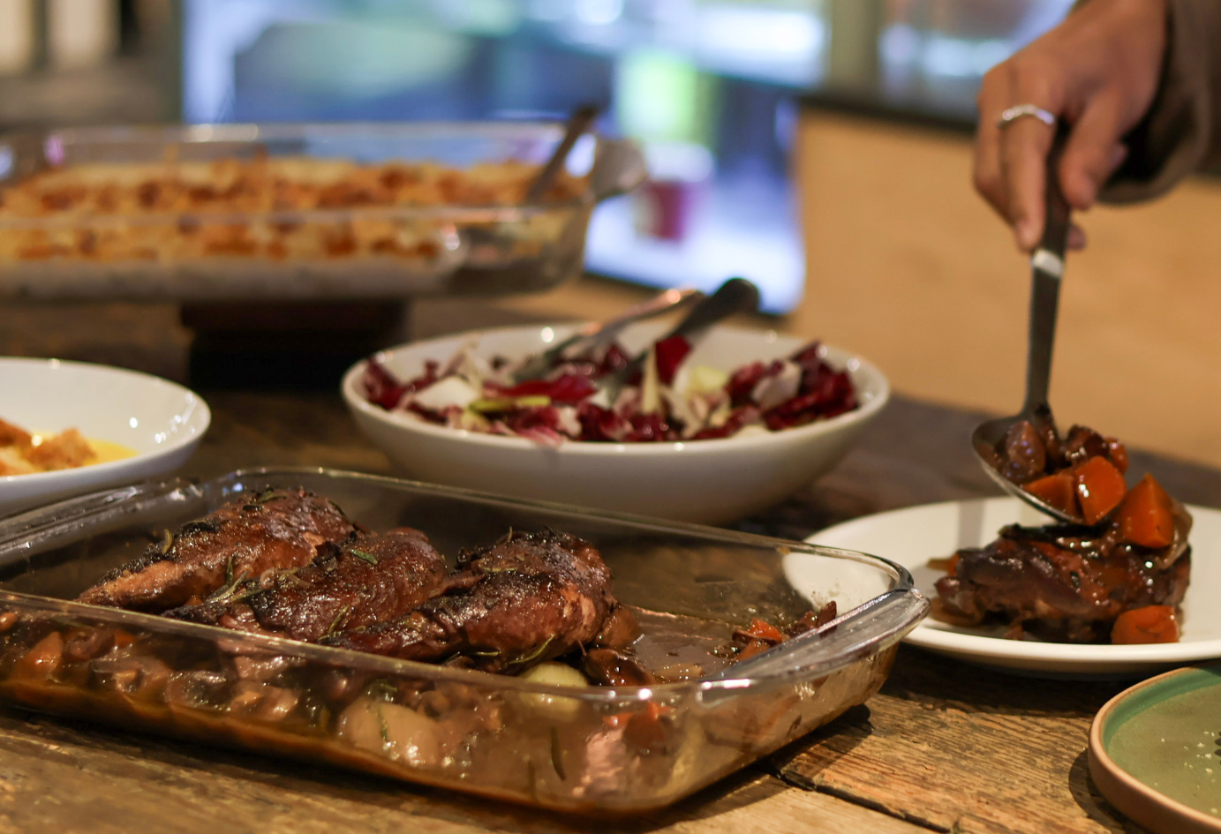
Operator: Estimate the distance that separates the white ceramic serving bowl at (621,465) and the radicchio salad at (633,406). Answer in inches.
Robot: Somewhere around 3.7 inches.
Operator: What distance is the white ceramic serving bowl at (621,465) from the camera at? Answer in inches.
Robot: Roughly 35.9 inches.
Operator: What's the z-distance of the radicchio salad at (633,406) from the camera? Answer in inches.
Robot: About 39.5 inches from the camera.
